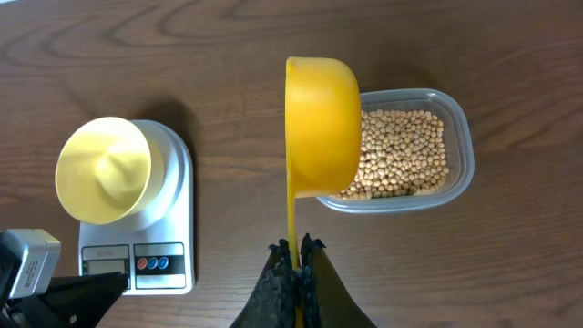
**Do you need to move left to be aligned with the white scale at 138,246?**
yes

**The gripper must shift which way to line up with the pale yellow bowl at 110,165, left or right?**
left

**Would the white scale remain out ahead of the end effector after it moves 100 mm forward?**
yes

**In gripper-forward terms, how far away is the pale yellow bowl at 110,165 from the tips (mm)? Roughly is fine.**
259 mm

